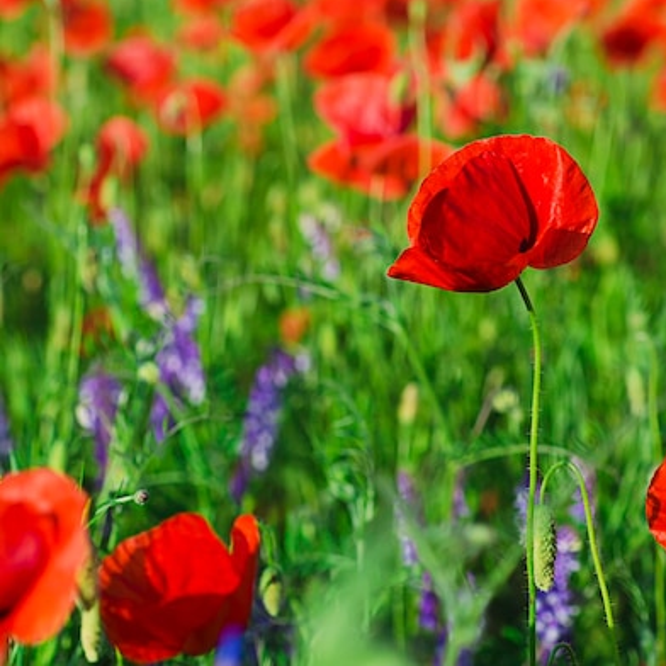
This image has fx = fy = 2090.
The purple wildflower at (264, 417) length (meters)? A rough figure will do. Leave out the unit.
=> 0.07
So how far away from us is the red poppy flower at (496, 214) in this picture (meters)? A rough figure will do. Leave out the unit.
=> 0.59
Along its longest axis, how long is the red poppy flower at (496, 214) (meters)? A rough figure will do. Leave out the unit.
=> 0.06
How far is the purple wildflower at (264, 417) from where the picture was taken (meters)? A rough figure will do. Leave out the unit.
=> 0.87
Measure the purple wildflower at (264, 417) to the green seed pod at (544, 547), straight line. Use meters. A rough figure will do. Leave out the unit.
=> 0.31
